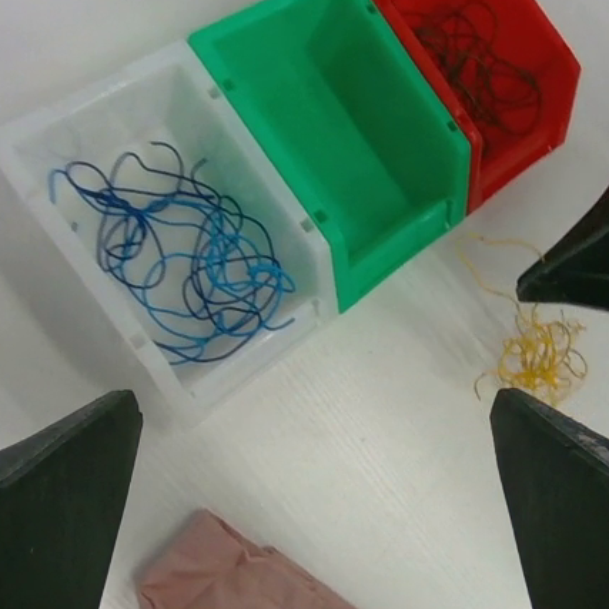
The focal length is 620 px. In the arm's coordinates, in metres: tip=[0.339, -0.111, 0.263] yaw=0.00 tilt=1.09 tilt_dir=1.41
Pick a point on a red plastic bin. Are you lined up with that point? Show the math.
Red plastic bin: pixel (524, 46)
Going straight down, the gripper lands at: (200, 424)
Error right in the image ≈ 0.219 m
Error up in the image ≈ 0.270 m
Image right, in the arm's axes = (cos(yaw), sin(yaw)) = (cos(0.00), sin(0.00)) = (1.000, 0.000)
Image up, in the arm's axes = (-sin(yaw), cos(yaw)) = (0.000, 1.000)
Move = error right × image right + error up × image up = 0.219 × (1.000, 0.000) + 0.270 × (0.000, 1.000) = (0.219, 0.270) m
New position = tip + move = (0.339, -0.111) + (0.219, 0.270) = (0.558, 0.159) m
Length of the move = √(0.219² + 0.270²) = 0.348 m
Lined up (within 0.02 m)? 0.348 ≥ 0.02, so no
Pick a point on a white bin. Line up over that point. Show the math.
White bin: pixel (159, 103)
Going straight down, the gripper lands at: (200, 424)
Error right in the image ≈ -0.035 m
Error up in the image ≈ 0.187 m
Image right, in the arm's axes = (cos(yaw), sin(yaw)) = (cos(0.00), sin(0.00)) = (1.000, 0.000)
Image up, in the arm's axes = (-sin(yaw), cos(yaw)) = (0.000, 1.000)
Move = error right × image right + error up × image up = -0.035 × (1.000, 0.000) + 0.187 × (0.000, 1.000) = (-0.035, 0.187) m
New position = tip + move = (0.339, -0.111) + (-0.035, 0.187) = (0.304, 0.076) m
Length of the move = √((-0.035)² + 0.187²) = 0.190 m
Lined up before the move (within 0.02 m)? 0.190 ≥ 0.02, so no
